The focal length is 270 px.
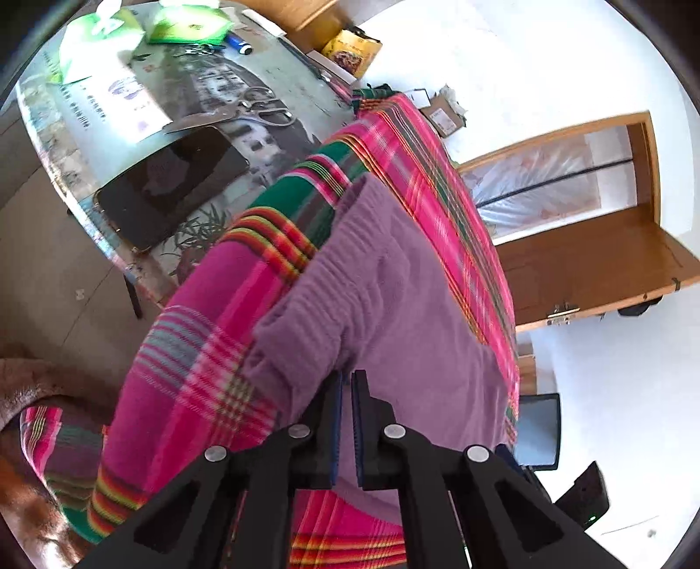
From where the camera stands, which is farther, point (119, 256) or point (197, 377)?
point (119, 256)

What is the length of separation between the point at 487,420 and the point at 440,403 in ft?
0.514

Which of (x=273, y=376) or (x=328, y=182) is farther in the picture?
(x=328, y=182)

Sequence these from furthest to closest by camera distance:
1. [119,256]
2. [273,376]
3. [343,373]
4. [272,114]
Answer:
1. [272,114]
2. [119,256]
3. [343,373]
4. [273,376]

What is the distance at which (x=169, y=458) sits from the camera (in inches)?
2.73

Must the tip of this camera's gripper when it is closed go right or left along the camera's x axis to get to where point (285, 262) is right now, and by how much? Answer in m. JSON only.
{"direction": "left", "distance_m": 0.030}

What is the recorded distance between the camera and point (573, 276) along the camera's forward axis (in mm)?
1075

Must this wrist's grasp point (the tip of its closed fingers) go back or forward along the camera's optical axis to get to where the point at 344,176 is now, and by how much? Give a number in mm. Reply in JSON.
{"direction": "forward", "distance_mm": 54}

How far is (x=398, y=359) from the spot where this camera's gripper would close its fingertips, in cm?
3.9

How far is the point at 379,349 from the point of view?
138mm

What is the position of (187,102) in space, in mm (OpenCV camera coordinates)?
(-189, -241, 203)

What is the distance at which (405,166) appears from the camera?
288 mm

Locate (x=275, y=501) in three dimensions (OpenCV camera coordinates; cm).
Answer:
(-1.7, 4.5, 4.9)

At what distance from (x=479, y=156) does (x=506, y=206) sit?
0.617 m

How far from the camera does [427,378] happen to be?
182mm

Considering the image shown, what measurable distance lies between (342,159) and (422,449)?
0.200 m

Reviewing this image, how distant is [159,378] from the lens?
0.254 ft

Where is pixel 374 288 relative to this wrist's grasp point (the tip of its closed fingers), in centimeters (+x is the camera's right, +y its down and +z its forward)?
(1.4, -4.4, 0.2)

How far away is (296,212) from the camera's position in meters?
0.142

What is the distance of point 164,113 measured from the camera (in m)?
0.180

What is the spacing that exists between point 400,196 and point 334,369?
20.6 cm

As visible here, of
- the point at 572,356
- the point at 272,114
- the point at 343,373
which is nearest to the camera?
the point at 343,373

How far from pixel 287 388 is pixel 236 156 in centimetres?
26.2

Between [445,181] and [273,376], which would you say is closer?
[273,376]

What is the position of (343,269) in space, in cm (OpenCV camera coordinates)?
(-0.1, -1.7, 12.1)

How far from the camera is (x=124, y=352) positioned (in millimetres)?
524

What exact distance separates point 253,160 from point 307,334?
0.890 ft
